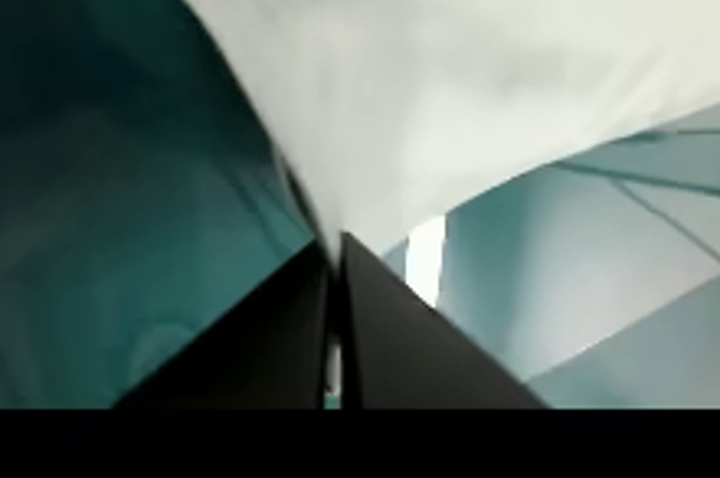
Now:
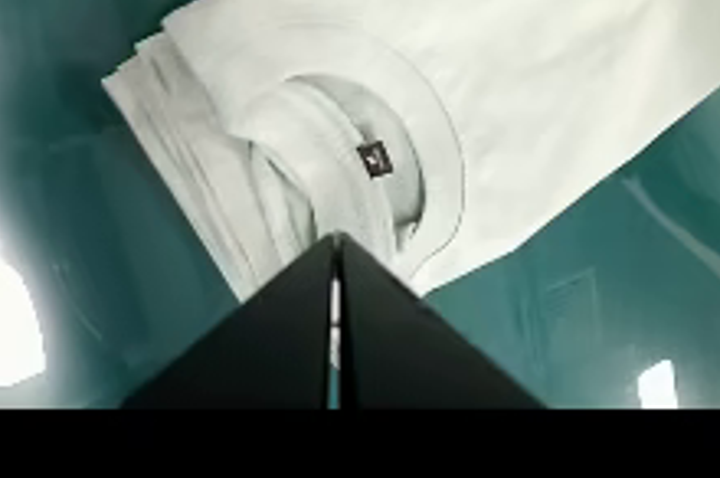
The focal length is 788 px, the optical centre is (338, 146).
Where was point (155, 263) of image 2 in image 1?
out of view
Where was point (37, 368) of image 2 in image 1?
out of view
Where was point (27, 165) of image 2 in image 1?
out of view
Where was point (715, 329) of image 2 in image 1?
out of view
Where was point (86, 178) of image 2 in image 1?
out of view
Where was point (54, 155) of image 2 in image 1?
out of view
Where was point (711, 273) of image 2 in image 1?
out of view
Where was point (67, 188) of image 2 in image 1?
out of view
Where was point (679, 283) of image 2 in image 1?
out of view
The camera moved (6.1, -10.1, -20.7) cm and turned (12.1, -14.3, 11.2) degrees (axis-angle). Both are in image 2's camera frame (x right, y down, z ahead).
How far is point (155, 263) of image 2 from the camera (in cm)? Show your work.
In image 1: out of view, so can't triangulate
Estimated depth ≈ 39.6 cm
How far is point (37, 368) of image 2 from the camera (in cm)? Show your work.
In image 1: out of view, so can't triangulate
Estimated depth ≈ 38.0 cm
